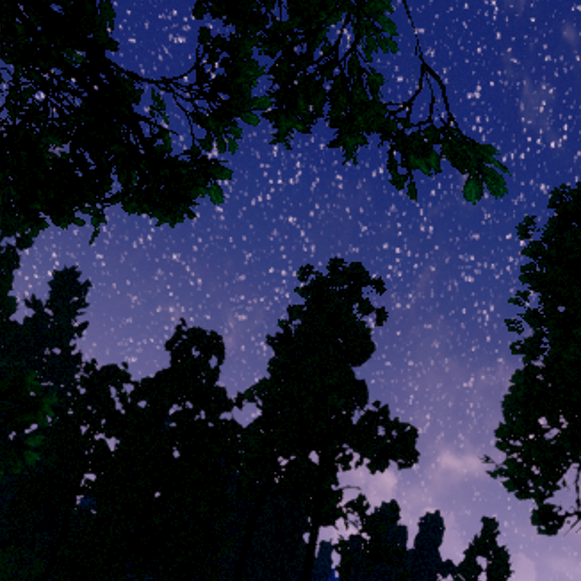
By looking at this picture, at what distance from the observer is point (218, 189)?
5917 mm

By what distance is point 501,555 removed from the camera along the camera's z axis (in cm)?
6288

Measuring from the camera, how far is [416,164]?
3.89 meters

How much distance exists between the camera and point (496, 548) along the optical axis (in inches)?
2548

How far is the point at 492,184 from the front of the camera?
333cm

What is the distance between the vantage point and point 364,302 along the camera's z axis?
45.1m

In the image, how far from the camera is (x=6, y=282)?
192 feet

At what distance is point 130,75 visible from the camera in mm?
5739

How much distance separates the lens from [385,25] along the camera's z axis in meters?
4.57
